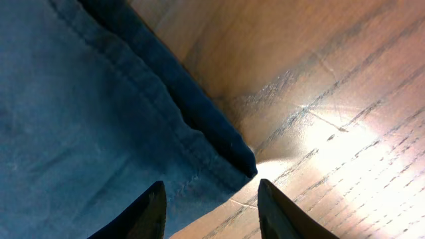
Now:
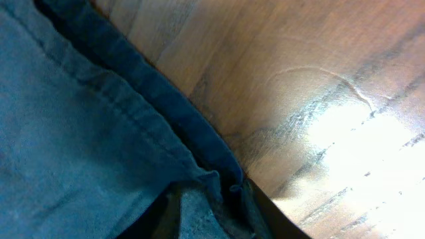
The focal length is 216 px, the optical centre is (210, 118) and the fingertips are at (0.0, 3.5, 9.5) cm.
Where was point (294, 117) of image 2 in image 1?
[272, 84]
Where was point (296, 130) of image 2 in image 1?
[273, 96]
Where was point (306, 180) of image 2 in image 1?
[280, 143]
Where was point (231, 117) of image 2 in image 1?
[218, 82]
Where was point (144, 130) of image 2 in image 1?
[142, 91]
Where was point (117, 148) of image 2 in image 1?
[116, 107]
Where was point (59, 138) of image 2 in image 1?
[61, 96]
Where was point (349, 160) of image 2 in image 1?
[316, 126]
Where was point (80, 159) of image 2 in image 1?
[80, 118]
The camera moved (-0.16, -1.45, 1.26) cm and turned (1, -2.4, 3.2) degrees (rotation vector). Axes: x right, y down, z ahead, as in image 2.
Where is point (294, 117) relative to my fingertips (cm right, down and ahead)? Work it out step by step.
Match in image 1: (272, 84)
Lens distortion: small
Corrected for the turn = (272, 84) rotated by (-1, 2.4, -3.2) degrees = (280, 84)
Shift in y = 84 − 117 = -33 px
Pixels from centre = 84 − 118 = -34 px
Depth = (focal length × move down − pixels from centre × move ahead) / shift = (216 × (-1.45) − (-34) × 1.26) / (-33) = (-313.2 − (-42.84)) / (-33) = -270.36 / (-33) = 8.2 cm
Right of the camera = (x − centre x) × depth / focal length = (294 − 210) × 8.2 / 216 = 3.2 cm
Down from the camera = (y − centre y) × depth / focal length = (117 − 118) × 8.2 / 216 = 0.0 cm
Offset = (right, down, depth) − fingertips = (3.2, 0.0, 8.2) − (0.0, 3.5, 9.5) = (3.2, -3.5, -1.3) cm
Is that point where the fingertips would close? no
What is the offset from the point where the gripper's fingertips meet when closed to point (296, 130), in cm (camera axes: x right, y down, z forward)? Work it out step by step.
Match in image 1: (273, 96)
Lens distortion: small
Corrected for the turn = (273, 96) rotated by (-1, 2.4, -3.2) degrees = (282, 96)
Shift in y = 96 − 130 = -34 px
Pixels from centre = 96 − 118 = -22 px
Depth = (focal length × move down − pixels from centre × move ahead) / shift = (216 × (-1.45) − (-22) × 1.26) / (-34) = (-313.2 − (-27.72)) / (-34) = -285.48 / (-34) = 8.4 cm
Right of the camera = (x − centre x) × depth / focal length = (296 − 210) × 8.4 / 216 = 3.3 cm
Down from the camera = (y − centre y) × depth / focal length = (130 − 118) × 8.4 / 216 = 0.5 cm
Offset = (right, down, depth) − fingertips = (3.3, 0.5, 8.4) − (0.0, 3.5, 9.5) = (3.3, -3.0, -1.1) cm
Is that point where the fingertips would close? no
